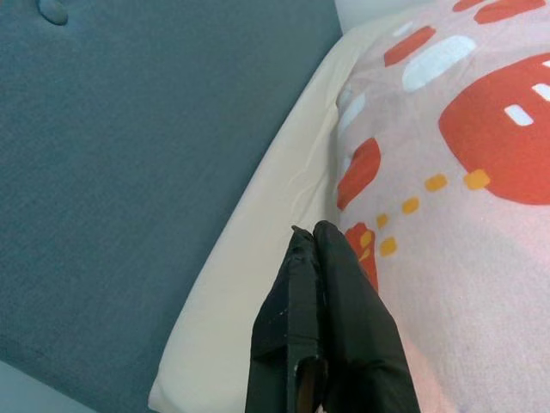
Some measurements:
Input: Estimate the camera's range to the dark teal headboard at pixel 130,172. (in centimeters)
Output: I'd estimate 35.6 cm.
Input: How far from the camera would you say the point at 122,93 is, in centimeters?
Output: It's roughly 34.9 cm from the lens.
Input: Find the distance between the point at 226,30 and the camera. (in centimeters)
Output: I'd estimate 47.4 cm.
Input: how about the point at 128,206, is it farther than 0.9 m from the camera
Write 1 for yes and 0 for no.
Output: 0
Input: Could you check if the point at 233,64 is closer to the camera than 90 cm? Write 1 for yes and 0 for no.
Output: 1
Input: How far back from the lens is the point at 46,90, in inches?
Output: 11.6 in, roughly.
